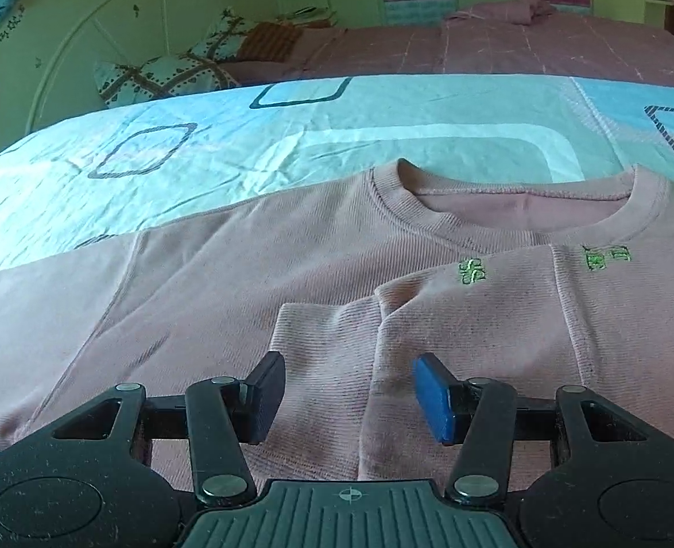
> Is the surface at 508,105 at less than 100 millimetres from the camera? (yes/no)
No
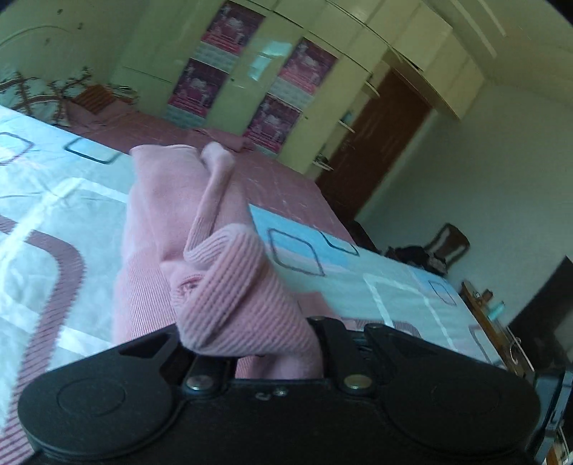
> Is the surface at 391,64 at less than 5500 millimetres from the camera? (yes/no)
Yes
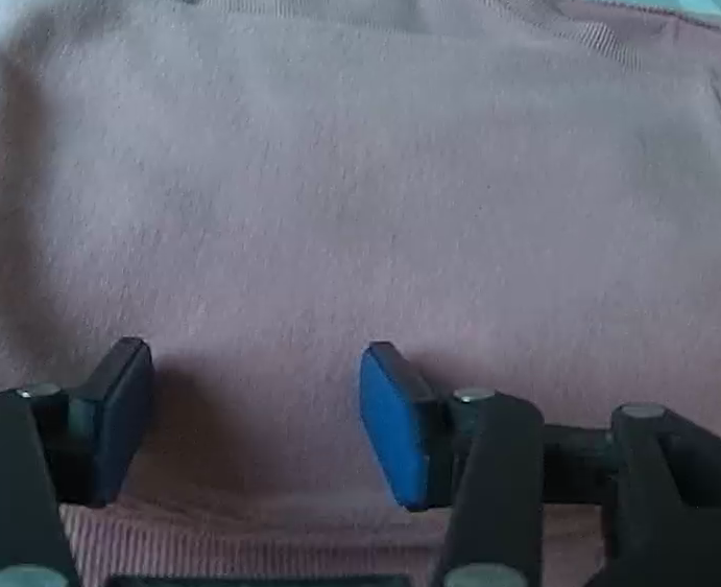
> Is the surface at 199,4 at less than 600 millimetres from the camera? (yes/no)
Yes
